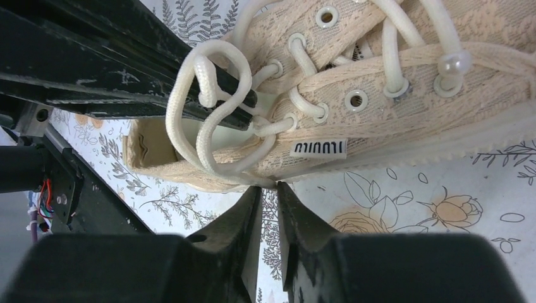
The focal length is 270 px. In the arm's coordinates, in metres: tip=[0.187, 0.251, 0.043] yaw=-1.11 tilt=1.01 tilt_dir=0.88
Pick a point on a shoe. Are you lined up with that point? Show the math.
Shoe: at (401, 79)
Spot straight below the gripper: (301, 182)
Offset right in the picture ≈ 0.069 m
Offset up in the picture ≈ 0.044 m
Picture right, in the arm's axes = (cos(yaw), sin(yaw)) = (cos(-1.11), sin(-1.11)) = (0.445, -0.896)
Picture up, in the arm's axes = (-sin(yaw), cos(yaw)) = (0.896, 0.445)
Move = offset right × picture right + offset up × picture up = 0.069 × (0.445, -0.896) + 0.044 × (0.896, 0.445) = (0.070, -0.042) m
New position = tip + move = (0.187, 0.251) + (0.070, -0.042) = (0.257, 0.209) m
Length of the move = √(0.070² + (-0.042)²) = 0.082 m
Lined up (within 0.02 m)? 0.082 ≥ 0.02, so no
